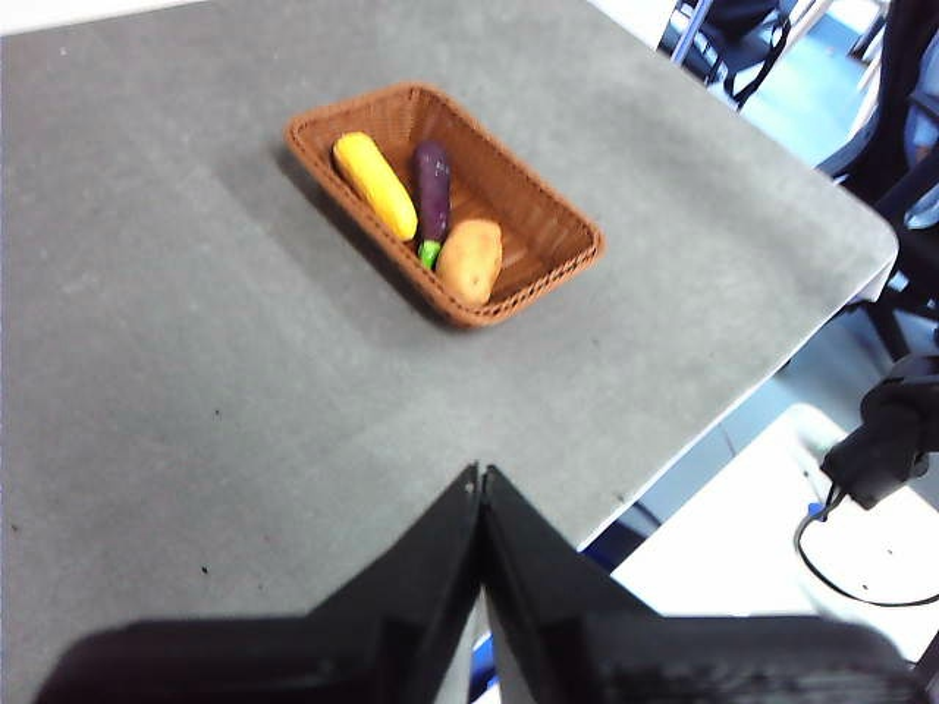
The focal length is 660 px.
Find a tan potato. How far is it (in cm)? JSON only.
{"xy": [471, 255], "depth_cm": 60.0}
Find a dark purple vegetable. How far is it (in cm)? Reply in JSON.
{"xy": [432, 167], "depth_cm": 68.1}
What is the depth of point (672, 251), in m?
0.753
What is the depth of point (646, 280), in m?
0.716
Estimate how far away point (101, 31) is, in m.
0.731
